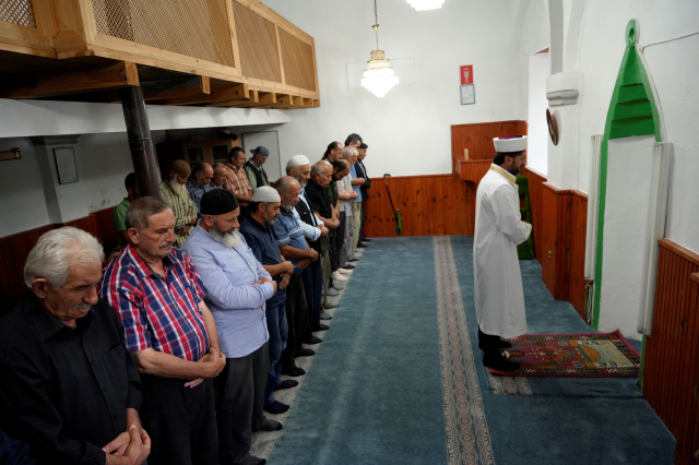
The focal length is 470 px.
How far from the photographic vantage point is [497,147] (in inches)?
142

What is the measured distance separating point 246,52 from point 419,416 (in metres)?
4.15

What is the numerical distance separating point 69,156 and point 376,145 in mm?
4798

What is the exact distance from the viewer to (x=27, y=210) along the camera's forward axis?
5.42m

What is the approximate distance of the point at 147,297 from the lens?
2082 millimetres

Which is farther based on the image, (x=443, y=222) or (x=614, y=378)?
(x=443, y=222)

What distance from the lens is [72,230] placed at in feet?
5.62

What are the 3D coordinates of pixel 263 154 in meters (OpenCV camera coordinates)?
(-1.21, -1.11, 6.67)

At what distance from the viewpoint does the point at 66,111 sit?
3332 millimetres

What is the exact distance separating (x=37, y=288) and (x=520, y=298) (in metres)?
3.09

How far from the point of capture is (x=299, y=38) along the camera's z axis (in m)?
7.52

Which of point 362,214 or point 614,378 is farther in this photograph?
point 362,214

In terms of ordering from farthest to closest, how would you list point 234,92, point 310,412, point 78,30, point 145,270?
point 234,92, point 310,412, point 78,30, point 145,270

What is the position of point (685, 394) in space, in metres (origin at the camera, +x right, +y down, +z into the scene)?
(1.83, 0.88, 2.56)

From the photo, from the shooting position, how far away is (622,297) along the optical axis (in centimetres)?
389

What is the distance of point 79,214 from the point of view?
6043mm

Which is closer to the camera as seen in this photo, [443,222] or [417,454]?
[417,454]

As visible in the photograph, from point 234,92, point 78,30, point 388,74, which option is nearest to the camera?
point 78,30

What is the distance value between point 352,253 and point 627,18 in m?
4.80

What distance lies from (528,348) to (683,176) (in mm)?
1849

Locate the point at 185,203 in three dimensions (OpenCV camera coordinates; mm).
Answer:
(-1800, -317, 5156)

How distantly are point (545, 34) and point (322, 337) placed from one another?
4611mm

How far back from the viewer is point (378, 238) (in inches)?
343
